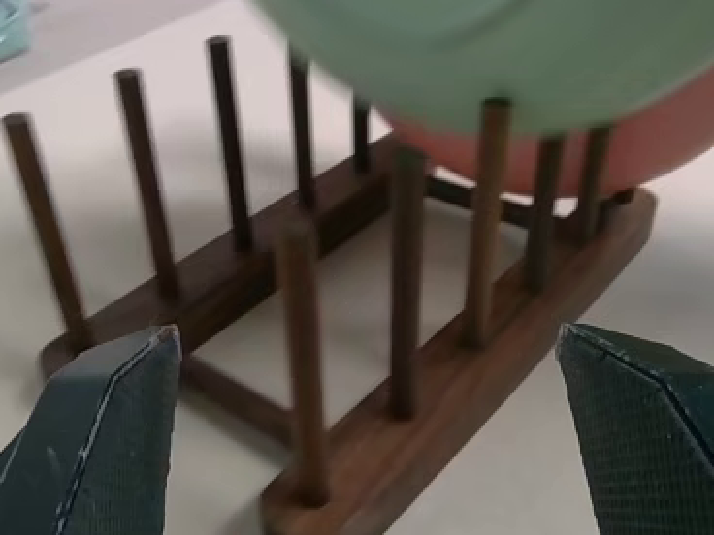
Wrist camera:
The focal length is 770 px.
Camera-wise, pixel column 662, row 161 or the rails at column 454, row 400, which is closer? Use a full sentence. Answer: Looking at pixel column 662, row 161 and the rails at column 454, row 400, what sits nearer the lens is the rails at column 454, row 400.
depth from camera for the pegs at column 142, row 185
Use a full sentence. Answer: Judging by eye, the pegs at column 142, row 185 are 24.1 centimeters from the camera.
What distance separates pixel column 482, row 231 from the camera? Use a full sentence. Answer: The estimated depth of pixel column 482, row 231 from the camera is 21.4 centimeters.
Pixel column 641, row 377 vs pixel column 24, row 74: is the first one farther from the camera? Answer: No
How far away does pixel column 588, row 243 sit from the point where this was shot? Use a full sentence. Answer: In this image, the depth of pixel column 588, row 243 is roughly 28.2 centimeters.
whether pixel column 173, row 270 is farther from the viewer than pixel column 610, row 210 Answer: No
